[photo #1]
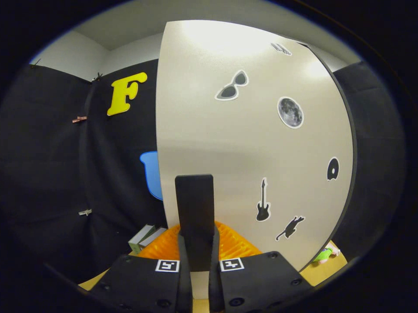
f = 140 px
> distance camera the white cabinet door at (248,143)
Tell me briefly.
Looks like 0.158m.
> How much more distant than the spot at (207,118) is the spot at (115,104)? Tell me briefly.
Approximately 0.652m.
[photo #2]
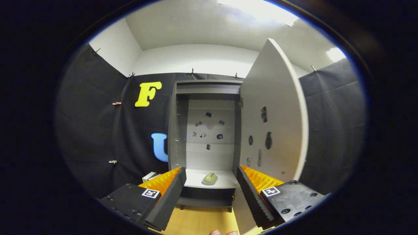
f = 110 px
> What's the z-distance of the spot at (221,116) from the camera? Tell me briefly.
Around 0.770m.
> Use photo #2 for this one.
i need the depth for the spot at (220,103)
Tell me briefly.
It's roughly 0.784m from the lens.
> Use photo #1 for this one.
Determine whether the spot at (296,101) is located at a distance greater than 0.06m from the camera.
yes
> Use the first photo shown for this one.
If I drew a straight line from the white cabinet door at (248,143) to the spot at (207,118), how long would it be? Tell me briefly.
~0.056m
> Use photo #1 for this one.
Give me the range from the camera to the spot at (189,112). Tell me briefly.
The camera is 0.153m from the spot at (189,112).
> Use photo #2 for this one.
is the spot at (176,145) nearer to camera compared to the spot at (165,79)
yes
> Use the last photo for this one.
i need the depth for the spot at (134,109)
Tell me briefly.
The spot at (134,109) sits about 0.915m away.
